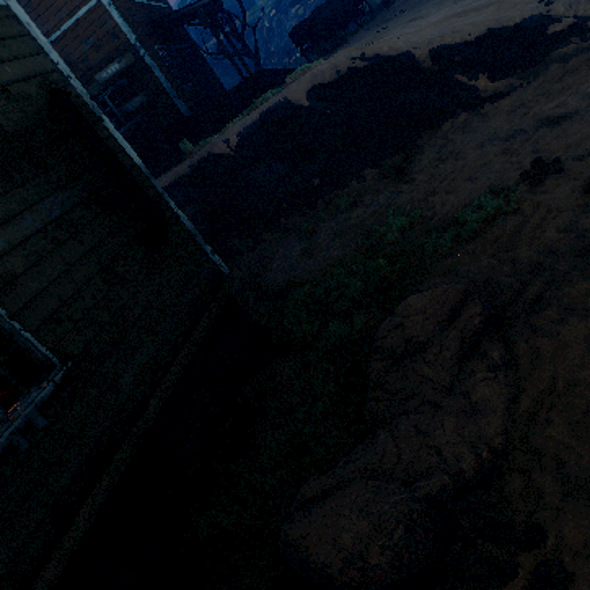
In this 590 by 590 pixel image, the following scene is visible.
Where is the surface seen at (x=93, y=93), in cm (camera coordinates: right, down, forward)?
(-585, -582, 1710)

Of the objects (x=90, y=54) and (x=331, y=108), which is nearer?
(x=331, y=108)

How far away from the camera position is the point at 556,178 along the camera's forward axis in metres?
6.49

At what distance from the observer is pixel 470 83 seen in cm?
1118

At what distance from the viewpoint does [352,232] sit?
9630 millimetres

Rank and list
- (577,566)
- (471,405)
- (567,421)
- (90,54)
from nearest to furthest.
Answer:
(577,566), (567,421), (471,405), (90,54)

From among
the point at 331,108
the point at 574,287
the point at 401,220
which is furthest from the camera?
the point at 331,108

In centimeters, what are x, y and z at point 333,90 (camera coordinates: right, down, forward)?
(101, -471, 1296)

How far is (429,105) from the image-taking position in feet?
37.7

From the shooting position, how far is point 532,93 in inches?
390

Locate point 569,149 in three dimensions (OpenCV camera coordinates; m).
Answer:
(3.72, -1.92, 6.95)

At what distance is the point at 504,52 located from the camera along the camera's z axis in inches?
434

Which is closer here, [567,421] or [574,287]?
[567,421]

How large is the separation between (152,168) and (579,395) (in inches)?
736

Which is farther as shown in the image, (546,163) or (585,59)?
(585,59)

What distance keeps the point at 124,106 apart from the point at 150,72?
2296mm

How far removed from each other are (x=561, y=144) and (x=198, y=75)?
1883cm

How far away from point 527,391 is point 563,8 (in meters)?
9.98

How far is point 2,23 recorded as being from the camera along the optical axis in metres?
6.54

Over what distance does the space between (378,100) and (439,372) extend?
9307mm

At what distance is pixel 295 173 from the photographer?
42.2ft

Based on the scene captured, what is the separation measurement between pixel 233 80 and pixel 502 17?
32170mm

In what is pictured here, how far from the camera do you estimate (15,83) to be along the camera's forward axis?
20.6ft
